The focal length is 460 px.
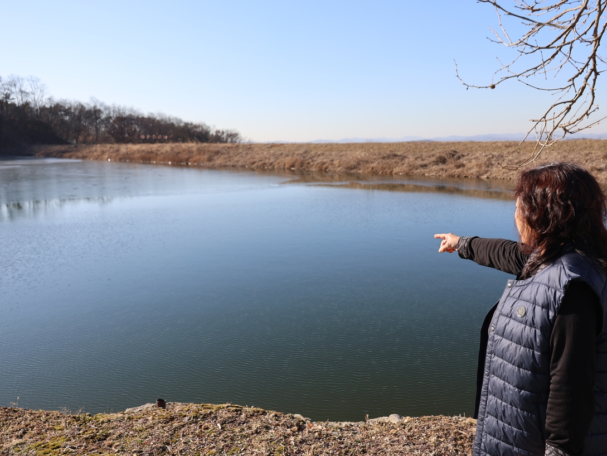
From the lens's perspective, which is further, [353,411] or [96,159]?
[96,159]

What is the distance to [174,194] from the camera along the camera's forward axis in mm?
16367

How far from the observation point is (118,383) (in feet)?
12.7

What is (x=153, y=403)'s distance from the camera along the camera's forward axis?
3.30 metres

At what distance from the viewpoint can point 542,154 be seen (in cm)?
1930

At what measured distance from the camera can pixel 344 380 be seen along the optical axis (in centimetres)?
385

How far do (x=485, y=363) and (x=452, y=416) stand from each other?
6.19ft

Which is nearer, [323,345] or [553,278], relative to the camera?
[553,278]

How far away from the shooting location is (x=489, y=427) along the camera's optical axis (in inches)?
58.6

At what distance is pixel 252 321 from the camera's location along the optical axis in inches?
201

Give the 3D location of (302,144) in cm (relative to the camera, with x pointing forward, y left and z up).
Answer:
(3919, 5, 706)

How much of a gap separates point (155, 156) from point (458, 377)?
35829 mm

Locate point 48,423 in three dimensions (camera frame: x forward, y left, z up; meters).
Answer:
(2.87, 1.58, -1.21)

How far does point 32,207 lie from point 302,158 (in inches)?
739

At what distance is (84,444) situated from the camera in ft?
8.43

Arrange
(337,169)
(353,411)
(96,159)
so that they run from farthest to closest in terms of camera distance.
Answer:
(96,159), (337,169), (353,411)

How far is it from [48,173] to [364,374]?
78.8 ft

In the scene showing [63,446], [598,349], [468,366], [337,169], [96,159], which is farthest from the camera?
[96,159]

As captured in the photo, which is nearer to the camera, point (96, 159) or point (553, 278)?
point (553, 278)

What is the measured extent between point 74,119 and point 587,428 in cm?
6552

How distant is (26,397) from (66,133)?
61590mm

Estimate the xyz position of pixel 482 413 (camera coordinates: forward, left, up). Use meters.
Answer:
(1.51, -0.58, -0.60)

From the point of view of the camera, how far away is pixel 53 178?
68.5 ft
